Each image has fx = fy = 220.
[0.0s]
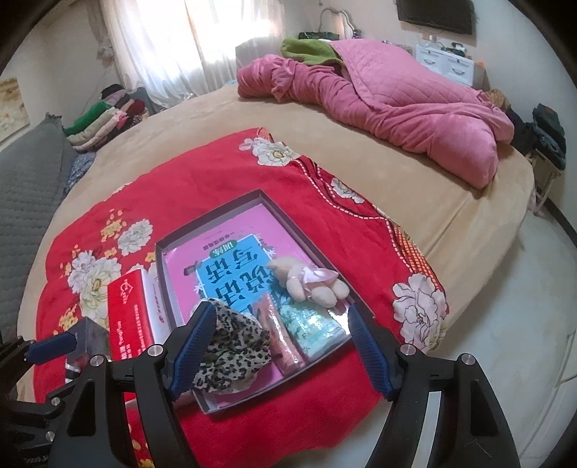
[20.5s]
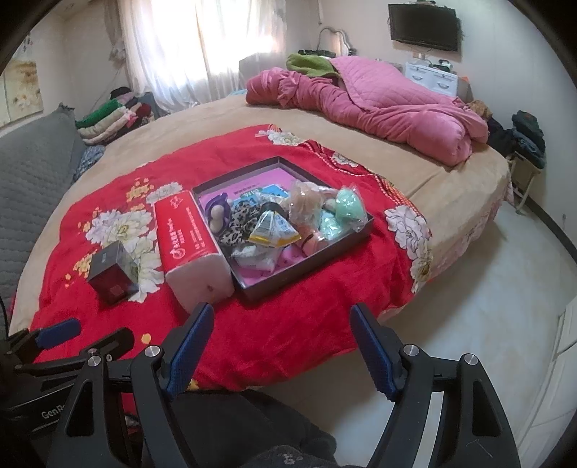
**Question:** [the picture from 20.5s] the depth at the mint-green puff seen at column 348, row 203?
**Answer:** Approximately 0.304 meters.

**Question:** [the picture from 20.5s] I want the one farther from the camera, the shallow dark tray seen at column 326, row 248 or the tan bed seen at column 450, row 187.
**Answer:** The tan bed.

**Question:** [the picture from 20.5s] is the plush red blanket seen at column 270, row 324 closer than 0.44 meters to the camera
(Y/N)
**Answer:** Y.

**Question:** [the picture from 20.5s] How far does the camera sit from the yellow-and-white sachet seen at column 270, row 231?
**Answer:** Approximately 0.285 meters.

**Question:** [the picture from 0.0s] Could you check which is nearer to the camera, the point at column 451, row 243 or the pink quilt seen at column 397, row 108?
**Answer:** The point at column 451, row 243.

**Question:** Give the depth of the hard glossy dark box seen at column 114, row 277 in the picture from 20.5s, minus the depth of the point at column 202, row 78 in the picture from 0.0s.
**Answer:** -1.625 meters.

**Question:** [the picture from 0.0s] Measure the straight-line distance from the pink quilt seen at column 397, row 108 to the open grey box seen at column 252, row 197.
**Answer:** Approximately 0.449 meters.

